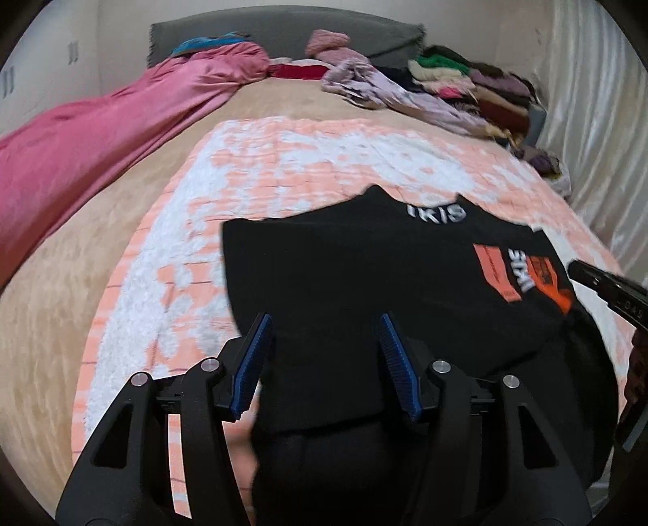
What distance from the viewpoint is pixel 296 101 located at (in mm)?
691

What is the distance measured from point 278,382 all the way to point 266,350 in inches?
1.22

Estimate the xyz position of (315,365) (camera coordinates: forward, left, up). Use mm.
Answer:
(129, 4, -60)

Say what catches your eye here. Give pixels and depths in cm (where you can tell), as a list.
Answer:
- orange-and-white blanket (283, 162): 34.8 cm
- curtain (599, 121)
- small black sweater (364, 275): 18.0 cm
- pink quilt (101, 133)

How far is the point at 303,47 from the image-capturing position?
1.30 meters

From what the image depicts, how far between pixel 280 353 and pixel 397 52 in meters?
2.16

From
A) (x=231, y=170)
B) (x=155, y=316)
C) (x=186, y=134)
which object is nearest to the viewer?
(x=155, y=316)

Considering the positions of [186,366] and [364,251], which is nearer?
[186,366]

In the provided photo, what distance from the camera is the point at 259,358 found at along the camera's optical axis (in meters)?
0.09

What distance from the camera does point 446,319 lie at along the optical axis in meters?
0.15

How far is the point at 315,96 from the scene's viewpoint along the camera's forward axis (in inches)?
30.76

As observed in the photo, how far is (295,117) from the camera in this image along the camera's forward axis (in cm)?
55.2

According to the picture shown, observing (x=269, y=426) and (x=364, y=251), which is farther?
(x=364, y=251)

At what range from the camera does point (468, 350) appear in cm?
14.0

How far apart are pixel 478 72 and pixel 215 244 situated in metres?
2.04

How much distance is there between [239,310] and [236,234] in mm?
66

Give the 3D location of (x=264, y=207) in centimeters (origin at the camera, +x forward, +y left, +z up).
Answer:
(26.1, 6.4, 5.5)

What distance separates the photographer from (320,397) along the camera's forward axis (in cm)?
11.5
